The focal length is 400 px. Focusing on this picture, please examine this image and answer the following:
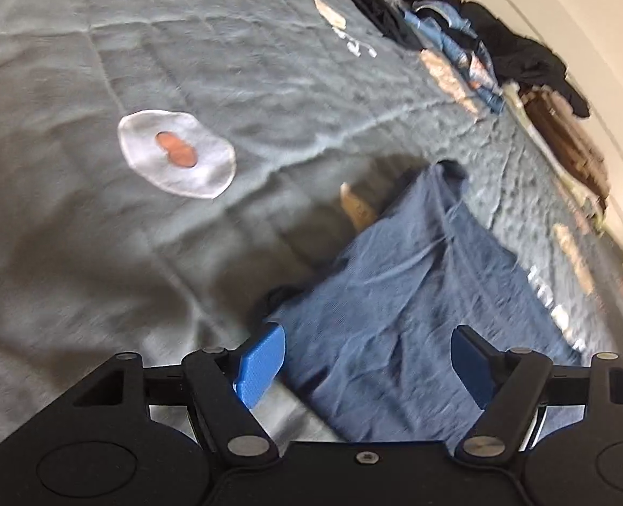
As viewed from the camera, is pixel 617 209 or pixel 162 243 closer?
pixel 162 243

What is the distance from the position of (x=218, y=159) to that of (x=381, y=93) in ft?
0.971

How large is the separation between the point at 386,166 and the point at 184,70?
0.650ft

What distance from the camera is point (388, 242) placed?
0.258 m

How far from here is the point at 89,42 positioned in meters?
0.192

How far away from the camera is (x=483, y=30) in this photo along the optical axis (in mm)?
1227

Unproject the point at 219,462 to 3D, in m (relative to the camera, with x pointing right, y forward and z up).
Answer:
(-0.017, 0.063, -0.037)

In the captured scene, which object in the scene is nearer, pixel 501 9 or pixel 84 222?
pixel 84 222

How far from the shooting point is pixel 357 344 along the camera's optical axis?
0.213 meters

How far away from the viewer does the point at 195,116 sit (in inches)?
8.85

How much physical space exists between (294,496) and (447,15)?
4.198 ft

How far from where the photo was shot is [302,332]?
191 millimetres

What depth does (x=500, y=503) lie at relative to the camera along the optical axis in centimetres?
4.6

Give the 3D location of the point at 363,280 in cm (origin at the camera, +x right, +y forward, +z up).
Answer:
(3.0, 23.1, -1.6)

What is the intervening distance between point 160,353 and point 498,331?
28.5 centimetres

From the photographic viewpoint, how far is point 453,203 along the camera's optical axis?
0.374 m

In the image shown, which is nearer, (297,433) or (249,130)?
(297,433)
